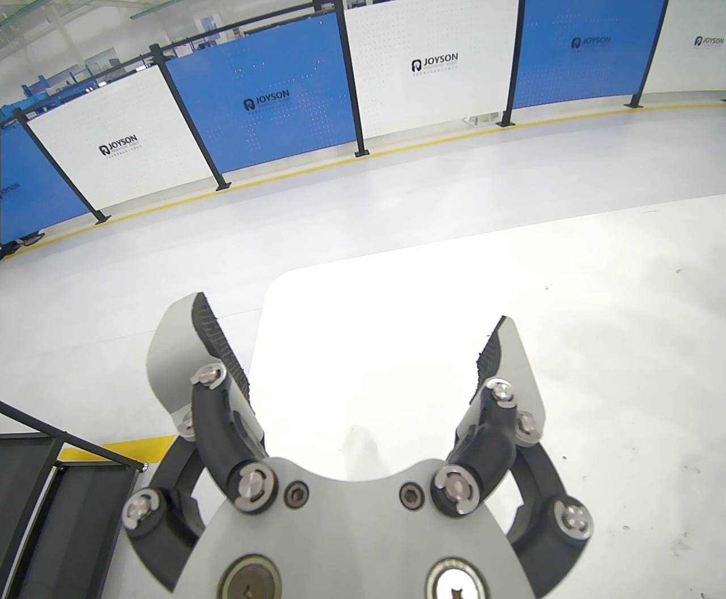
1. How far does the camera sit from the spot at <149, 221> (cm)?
Depth: 245.3 centimetres.
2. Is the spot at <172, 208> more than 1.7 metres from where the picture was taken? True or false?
True
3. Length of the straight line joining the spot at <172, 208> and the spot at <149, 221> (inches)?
That's roughly 9.5 inches.
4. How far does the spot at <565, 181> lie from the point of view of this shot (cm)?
It's 178.2 centimetres away.
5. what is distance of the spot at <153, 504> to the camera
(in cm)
Roughly 6.6 centimetres from the viewpoint.
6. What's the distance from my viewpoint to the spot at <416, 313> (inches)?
13.6 inches or so.
